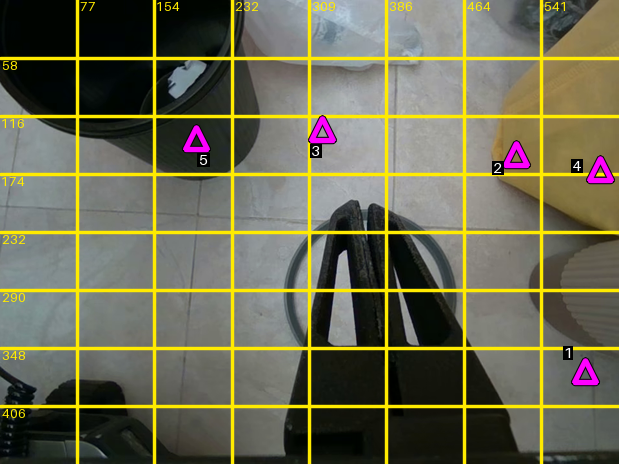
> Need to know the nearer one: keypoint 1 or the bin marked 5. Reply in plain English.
Weighing keypoint 1 against the bin marked 5 for camera distance, the nearer is the bin marked 5.
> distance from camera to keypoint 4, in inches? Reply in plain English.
From where the picture was taken, keypoint 4 is about 18.7 inches away.
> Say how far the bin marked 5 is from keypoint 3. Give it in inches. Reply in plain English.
The distance separating the bin marked 5 and keypoint 3 is roughly 9.6 inches.
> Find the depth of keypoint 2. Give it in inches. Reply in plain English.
The range from the camera to keypoint 2 is 22.8 inches.
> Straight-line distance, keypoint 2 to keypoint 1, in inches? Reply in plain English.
The distance of keypoint 2 from keypoint 1 is about 13.5 inches.
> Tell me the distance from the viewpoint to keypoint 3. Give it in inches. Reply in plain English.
From the lens, keypoint 3 is about 26.2 inches away.
